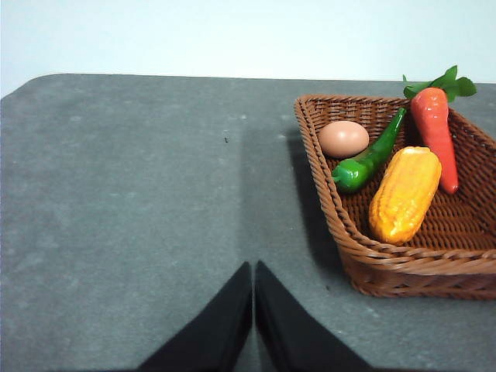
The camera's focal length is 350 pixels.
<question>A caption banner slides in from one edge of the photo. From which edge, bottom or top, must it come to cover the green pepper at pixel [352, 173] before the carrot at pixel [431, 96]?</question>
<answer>bottom</answer>
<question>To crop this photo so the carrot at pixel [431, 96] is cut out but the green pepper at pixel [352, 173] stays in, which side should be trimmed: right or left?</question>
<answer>right</answer>
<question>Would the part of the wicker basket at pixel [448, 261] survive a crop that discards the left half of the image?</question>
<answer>yes</answer>
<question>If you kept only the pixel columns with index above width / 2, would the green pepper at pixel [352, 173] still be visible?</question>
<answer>yes</answer>
